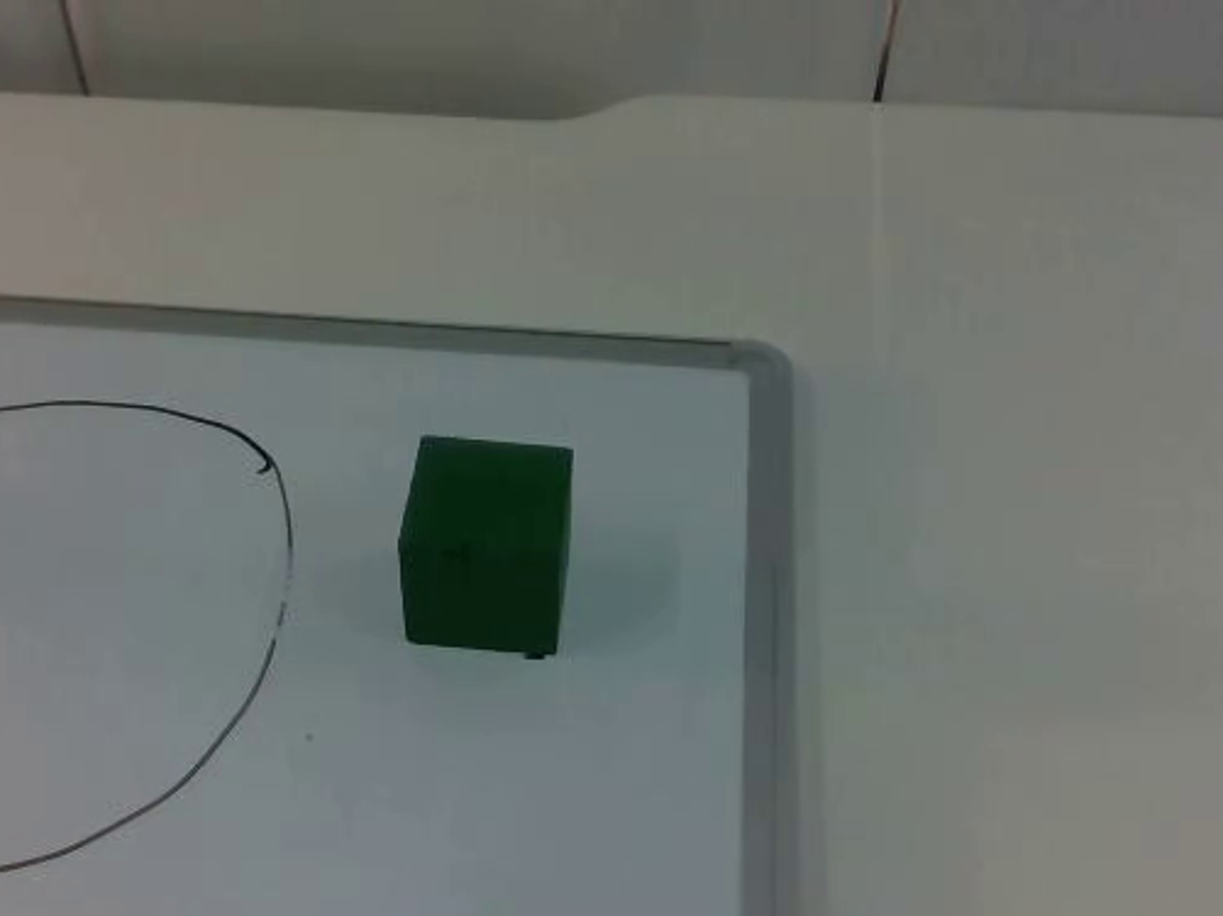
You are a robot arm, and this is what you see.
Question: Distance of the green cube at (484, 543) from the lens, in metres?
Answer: 0.448m.

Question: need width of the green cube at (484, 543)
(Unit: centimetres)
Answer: 5.1cm.

